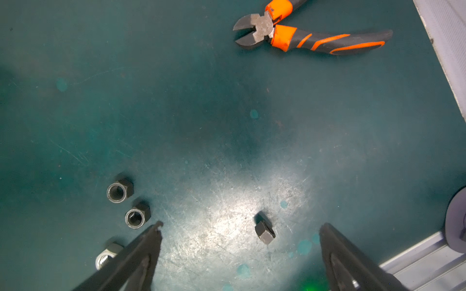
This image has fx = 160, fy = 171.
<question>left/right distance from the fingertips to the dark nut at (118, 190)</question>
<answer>left by 13.1 centimeters</answer>
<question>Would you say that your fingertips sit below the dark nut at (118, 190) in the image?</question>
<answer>yes</answer>
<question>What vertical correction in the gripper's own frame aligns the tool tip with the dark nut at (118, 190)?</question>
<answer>down by 3.8 centimeters</answer>
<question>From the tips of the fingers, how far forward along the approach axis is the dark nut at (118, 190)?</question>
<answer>about 7.6 centimeters</answer>
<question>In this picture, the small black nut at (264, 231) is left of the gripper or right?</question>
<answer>right</answer>
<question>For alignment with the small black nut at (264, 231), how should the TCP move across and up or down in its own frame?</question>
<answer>right by 2.6 centimeters / down by 6.7 centimeters</answer>
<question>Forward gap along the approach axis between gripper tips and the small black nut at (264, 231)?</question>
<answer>about 4.9 centimeters</answer>
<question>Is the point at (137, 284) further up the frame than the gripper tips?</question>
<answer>no</answer>
